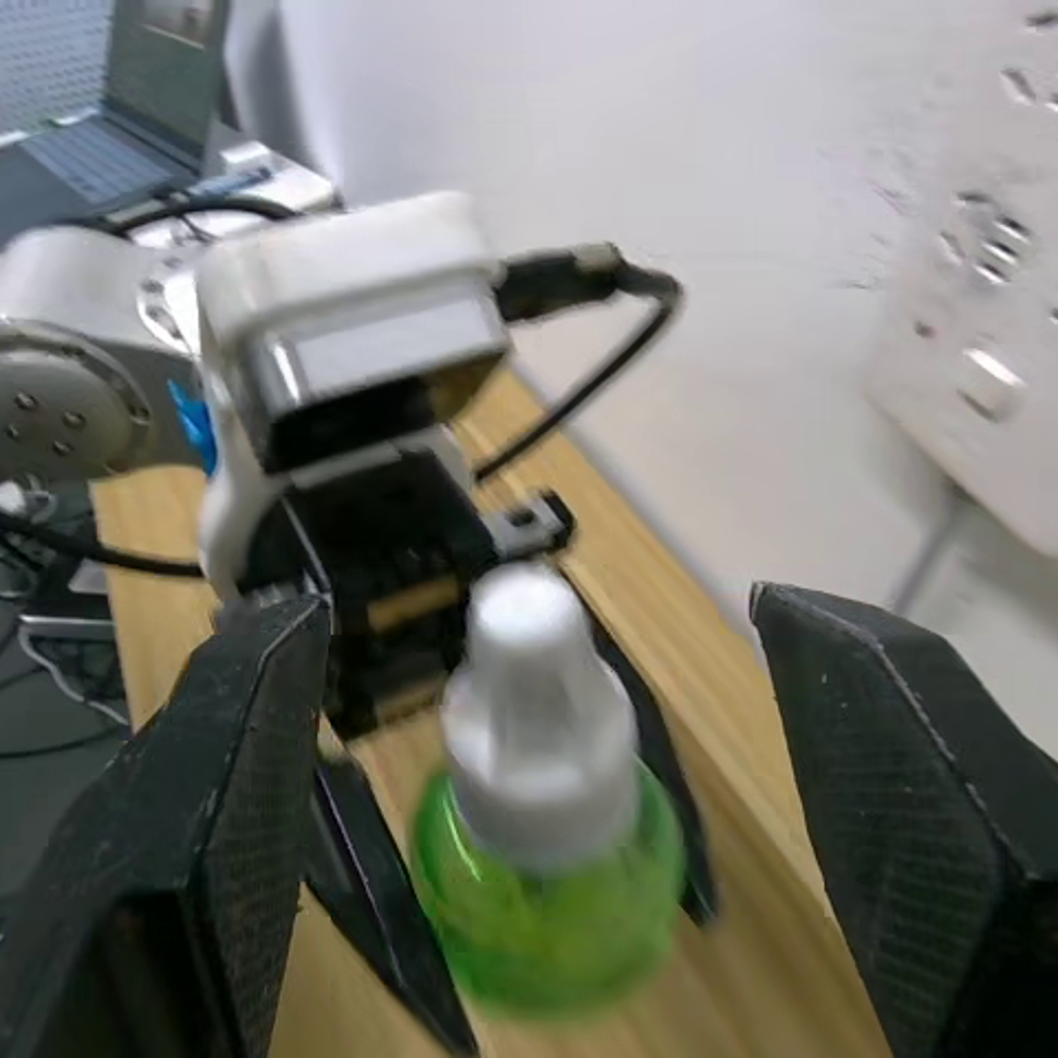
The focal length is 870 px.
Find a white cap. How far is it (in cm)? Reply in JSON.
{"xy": [538, 715], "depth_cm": 10.8}
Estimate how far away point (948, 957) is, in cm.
6.5
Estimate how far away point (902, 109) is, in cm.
25.4
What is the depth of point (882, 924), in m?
0.07
